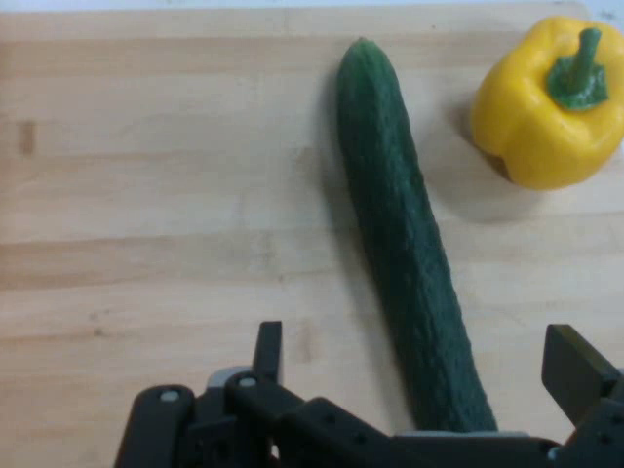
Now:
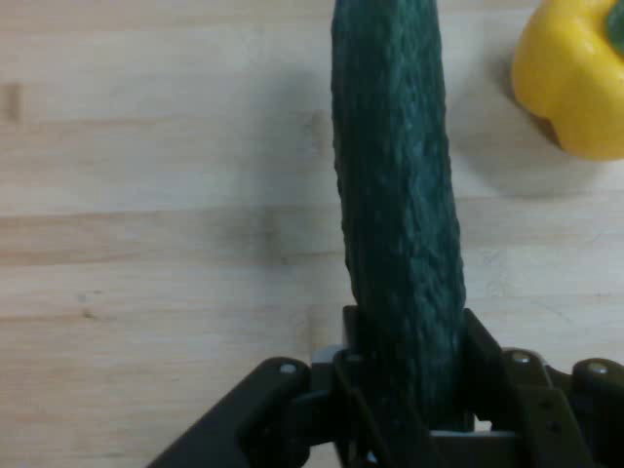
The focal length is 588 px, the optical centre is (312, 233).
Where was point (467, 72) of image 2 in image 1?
[431, 117]
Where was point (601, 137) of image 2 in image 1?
[545, 171]
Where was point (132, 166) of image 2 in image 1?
[140, 196]
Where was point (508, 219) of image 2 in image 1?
[470, 241]
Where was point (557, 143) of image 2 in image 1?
[506, 176]
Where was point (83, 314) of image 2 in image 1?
[94, 332]
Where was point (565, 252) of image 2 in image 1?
[517, 267]
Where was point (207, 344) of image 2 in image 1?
[213, 356]
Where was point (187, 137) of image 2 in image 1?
[191, 170]
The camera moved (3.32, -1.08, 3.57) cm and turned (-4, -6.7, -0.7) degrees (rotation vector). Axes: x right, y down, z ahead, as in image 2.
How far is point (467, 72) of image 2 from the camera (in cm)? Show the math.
In image 1: (431, 117)
Lens distortion: small
With the camera's turn undone = (431, 117) rotated by (4, 6.7, 0.7) degrees = (509, 71)
Parallax in x = 509 - 467 = 42 px
Pixels from centre = 509 - 312 = 197 px
Depth = (focal length * move right - pixels from centre * move ahead) / parallax = (588 * 3.32 - 197 * 3.57) / 42 = (1952.16 - 703.29) / 42 = 1248.87 / 42 = 29.7 cm
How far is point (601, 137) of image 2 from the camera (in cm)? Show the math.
In image 1: (545, 171)
Lens distortion: small
With the camera's turn undone = (545, 171) rotated by (4, 6.7, 0.7) degrees = (633, 128)
Parallax in x = 633 - 601 = 32 px
Pixels from centre = 633 - 312 = 321 px
Depth = (focal length * move right - pixels from centre * move ahead) / parallax = (588 * 3.32 - 321 * 3.57) / 32 = (1952.16 - 1145.97) / 32 = 806.19 / 32 = 25.2 cm
